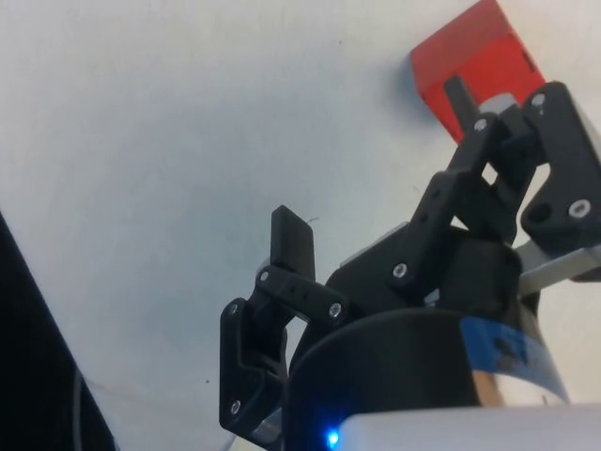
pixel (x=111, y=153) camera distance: 380 mm
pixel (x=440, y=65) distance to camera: 286 mm
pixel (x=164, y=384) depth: 544 mm
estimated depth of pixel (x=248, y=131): 362 mm
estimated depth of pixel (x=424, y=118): 347 mm
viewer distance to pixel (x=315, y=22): 315 mm
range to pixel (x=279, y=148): 368 mm
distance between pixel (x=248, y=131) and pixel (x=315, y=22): 80 mm
